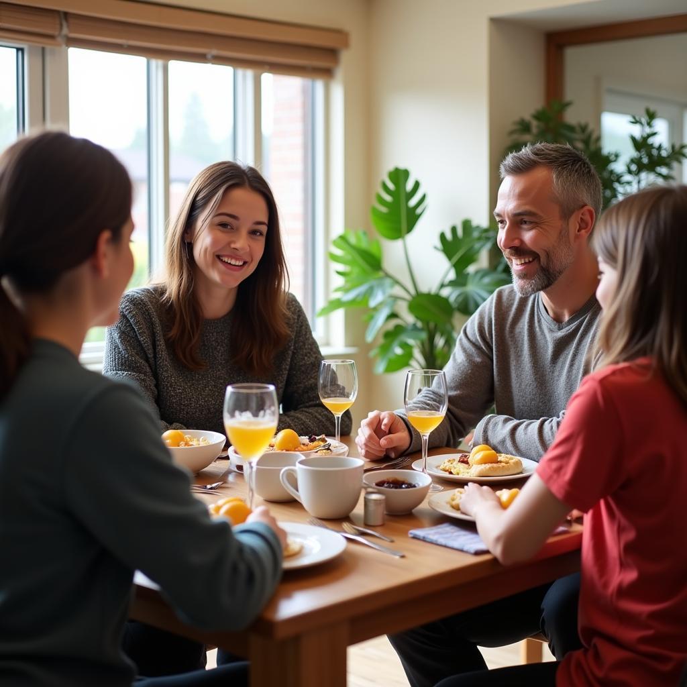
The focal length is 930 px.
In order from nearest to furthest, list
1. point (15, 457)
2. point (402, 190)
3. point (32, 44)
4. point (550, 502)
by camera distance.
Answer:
point (15, 457), point (550, 502), point (32, 44), point (402, 190)

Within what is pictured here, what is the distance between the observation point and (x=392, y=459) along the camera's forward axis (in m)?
2.01

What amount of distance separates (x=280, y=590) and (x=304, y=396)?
1.30 m

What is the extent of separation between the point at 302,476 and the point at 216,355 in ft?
3.21

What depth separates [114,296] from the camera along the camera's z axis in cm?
123

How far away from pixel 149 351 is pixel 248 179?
21.6 inches

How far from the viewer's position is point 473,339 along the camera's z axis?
2389 mm

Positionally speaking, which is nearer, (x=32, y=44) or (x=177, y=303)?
(x=177, y=303)

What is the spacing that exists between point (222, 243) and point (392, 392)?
8.16ft

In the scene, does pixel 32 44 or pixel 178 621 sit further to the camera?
pixel 32 44

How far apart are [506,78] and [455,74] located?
0.79 ft

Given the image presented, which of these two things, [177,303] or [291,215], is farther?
[291,215]

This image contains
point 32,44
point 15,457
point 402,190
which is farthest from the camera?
point 402,190

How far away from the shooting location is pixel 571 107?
4465 millimetres

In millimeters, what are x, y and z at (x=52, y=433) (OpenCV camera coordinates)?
(-333, 103, 1066)

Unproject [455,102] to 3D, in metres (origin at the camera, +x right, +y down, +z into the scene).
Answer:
(0.53, -1.14, 4.42)

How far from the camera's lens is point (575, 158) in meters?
2.26

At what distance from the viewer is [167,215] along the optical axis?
414 cm

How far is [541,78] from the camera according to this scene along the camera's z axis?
14.9 ft

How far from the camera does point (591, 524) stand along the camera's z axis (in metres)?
1.40

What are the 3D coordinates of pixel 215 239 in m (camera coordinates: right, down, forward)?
(-0.33, -0.27, 2.42)

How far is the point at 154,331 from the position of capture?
232cm

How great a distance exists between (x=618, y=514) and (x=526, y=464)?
1.68 feet
